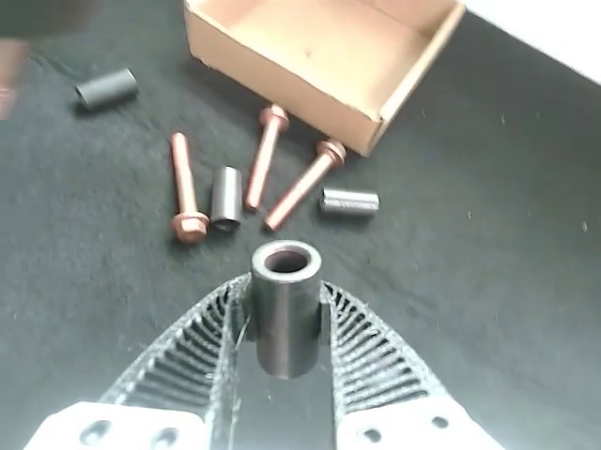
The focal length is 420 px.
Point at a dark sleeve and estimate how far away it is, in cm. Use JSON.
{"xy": [286, 319], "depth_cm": 11.6}
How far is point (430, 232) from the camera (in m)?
0.294
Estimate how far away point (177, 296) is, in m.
0.245
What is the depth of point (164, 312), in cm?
23.9
